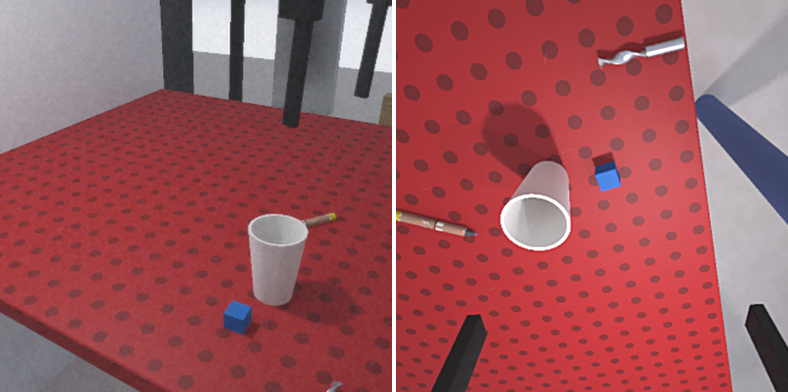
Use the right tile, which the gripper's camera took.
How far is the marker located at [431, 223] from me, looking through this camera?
Somewhere near 17.6in.
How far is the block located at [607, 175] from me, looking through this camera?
Somewhere near 15.3in.
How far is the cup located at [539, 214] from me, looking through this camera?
Somewhere near 15.5in.
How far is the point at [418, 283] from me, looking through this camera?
Somewhere near 20.7in.
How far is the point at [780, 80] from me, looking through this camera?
Somewhere near 40.9in.
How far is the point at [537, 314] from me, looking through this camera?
Somewhere near 22.2in.
